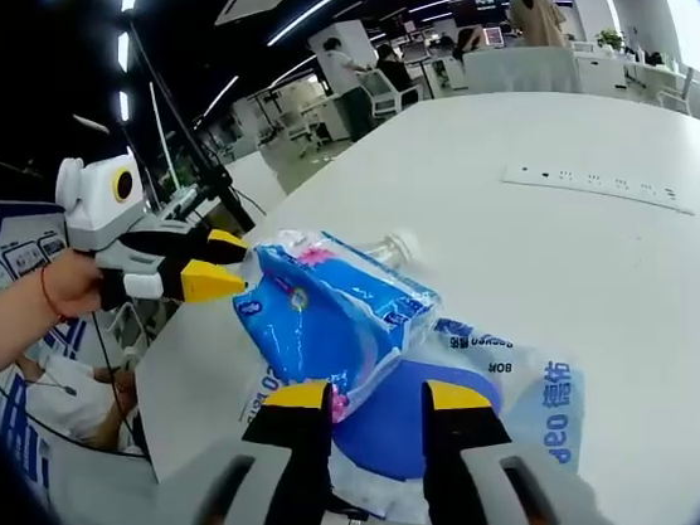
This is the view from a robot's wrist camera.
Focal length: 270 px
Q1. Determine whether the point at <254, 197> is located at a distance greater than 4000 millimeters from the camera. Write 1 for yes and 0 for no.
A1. 0

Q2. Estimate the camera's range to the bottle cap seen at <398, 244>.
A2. 23.2 centimeters

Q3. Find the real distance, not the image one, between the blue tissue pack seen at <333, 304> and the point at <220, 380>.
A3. 20.3 centimeters

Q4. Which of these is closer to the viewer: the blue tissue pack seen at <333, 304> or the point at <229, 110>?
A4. The blue tissue pack seen at <333, 304>

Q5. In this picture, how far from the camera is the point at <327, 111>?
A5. 377.5 centimeters

